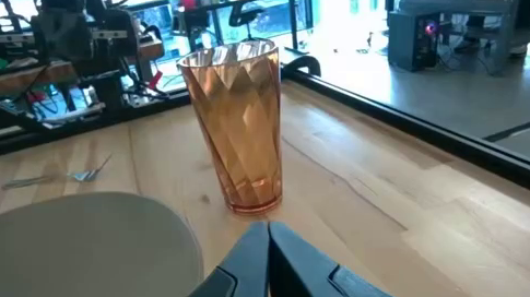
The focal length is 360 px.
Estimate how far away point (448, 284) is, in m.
0.26
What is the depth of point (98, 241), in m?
0.37
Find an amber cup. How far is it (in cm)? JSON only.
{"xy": [231, 71], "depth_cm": 29.2}
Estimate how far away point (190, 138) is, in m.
0.58
